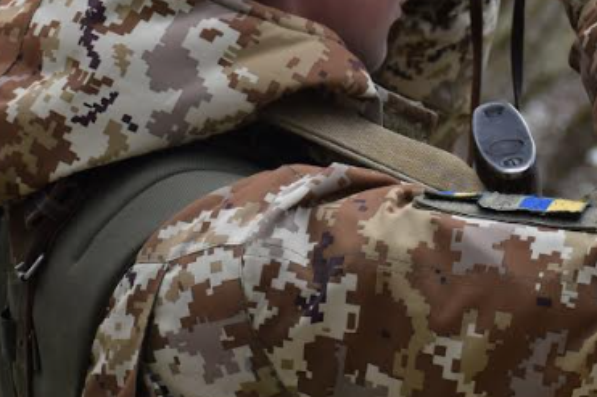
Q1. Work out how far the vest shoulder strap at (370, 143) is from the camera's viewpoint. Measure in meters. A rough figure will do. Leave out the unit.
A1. 1.55

